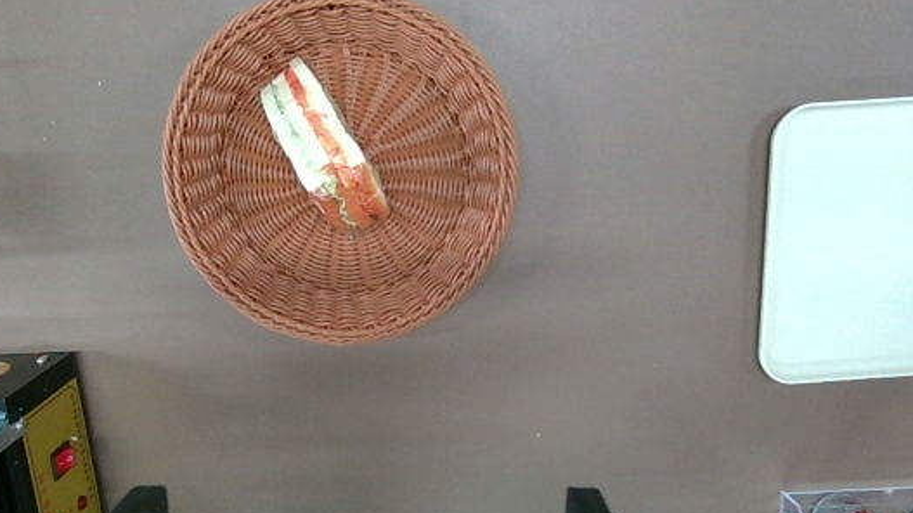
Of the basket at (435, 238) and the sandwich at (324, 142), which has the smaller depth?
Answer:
the sandwich
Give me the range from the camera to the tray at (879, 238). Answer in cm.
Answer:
62.6 centimetres
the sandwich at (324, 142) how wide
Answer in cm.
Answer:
4.7 centimetres
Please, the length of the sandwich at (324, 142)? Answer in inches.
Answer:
5.7 inches
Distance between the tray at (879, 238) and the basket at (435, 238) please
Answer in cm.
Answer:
41.7 centimetres
